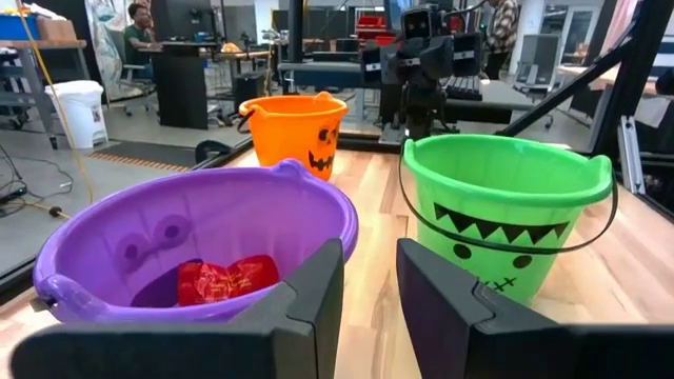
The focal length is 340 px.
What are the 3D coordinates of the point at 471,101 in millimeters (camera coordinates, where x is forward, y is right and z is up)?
(979, 378, 262)

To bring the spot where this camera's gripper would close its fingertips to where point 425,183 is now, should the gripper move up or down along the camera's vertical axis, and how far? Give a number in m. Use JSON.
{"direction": "up", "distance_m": 0.027}

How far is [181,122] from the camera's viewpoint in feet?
13.821

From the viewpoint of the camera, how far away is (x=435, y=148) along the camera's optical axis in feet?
1.200

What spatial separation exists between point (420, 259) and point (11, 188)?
3.456m

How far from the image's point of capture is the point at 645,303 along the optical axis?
32.6 centimetres

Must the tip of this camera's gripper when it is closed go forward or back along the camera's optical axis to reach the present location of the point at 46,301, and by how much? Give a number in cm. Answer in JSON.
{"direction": "forward", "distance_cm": 2.1}

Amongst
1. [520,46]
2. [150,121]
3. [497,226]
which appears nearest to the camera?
[497,226]

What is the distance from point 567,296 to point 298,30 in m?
1.057

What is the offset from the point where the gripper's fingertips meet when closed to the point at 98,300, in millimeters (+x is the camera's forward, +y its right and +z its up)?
(21, -103, -23)

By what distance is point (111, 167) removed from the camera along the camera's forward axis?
2989mm

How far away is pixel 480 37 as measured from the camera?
1.618 feet

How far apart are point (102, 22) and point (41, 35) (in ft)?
4.473

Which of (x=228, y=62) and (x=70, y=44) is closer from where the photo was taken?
(x=70, y=44)

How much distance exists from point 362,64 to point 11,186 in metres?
3.177

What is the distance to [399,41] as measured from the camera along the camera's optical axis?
1.823ft

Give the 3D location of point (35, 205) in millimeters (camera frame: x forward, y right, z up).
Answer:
(2321, -2096, -91)

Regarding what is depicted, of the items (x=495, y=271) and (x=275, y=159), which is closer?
(x=495, y=271)

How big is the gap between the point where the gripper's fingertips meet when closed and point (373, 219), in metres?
0.368

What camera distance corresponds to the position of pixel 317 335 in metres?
0.061

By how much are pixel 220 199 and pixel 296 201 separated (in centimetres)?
6.3

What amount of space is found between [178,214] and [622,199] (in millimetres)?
640

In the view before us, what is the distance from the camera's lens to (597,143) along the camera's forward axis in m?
0.651

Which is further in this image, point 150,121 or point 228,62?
point 228,62

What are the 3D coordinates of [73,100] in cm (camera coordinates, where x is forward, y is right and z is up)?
(325.8, -257.6, 89.0)

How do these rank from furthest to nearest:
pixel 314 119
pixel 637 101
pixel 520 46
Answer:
pixel 520 46 > pixel 637 101 > pixel 314 119

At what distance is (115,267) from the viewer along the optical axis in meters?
0.215
